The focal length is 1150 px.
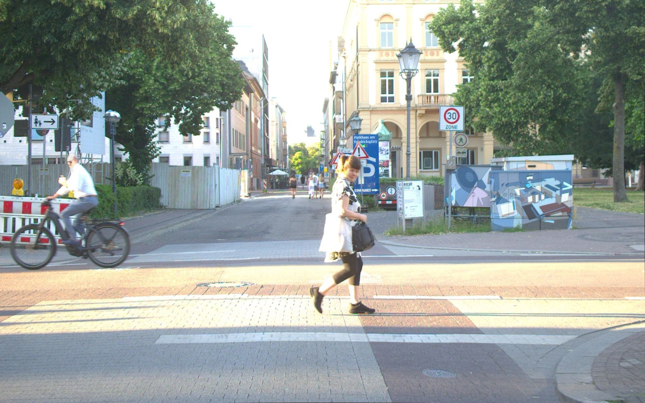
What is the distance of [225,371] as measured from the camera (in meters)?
8.93

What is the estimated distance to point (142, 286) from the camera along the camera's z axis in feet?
49.7

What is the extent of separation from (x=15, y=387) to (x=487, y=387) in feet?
11.4

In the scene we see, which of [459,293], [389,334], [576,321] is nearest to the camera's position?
[389,334]

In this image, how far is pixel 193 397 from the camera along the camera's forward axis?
793 cm

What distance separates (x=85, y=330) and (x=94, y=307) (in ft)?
6.07

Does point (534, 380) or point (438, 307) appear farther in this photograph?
point (438, 307)

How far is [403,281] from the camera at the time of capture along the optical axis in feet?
50.2

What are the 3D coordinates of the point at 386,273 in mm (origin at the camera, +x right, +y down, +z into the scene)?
(940, 1073, 16270)

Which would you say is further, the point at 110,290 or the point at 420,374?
the point at 110,290

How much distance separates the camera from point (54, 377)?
29.1 feet

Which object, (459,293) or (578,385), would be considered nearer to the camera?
(578,385)

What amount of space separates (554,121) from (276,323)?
163 ft

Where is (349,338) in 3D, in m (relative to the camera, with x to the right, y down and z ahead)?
(0.27, 1.29, 10.58)

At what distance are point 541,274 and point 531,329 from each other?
5.04 metres

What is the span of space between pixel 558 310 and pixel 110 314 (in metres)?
4.94

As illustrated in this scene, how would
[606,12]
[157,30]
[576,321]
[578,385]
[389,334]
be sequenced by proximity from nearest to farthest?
[578,385] < [389,334] < [576,321] < [157,30] < [606,12]

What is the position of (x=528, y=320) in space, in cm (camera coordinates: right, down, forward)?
(216, 127, 1195)

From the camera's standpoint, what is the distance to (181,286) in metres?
15.1

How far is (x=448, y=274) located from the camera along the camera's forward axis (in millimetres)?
16194

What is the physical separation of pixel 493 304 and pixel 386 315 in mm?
1648

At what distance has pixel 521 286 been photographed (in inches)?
588

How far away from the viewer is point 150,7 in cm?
2461
